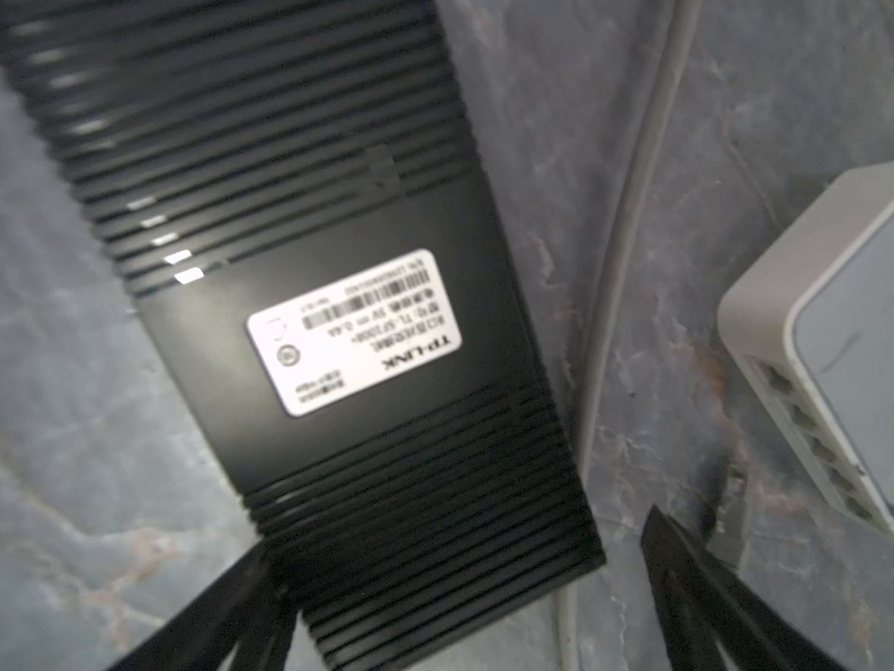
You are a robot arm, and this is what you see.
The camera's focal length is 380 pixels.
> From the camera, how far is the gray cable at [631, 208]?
107 mm
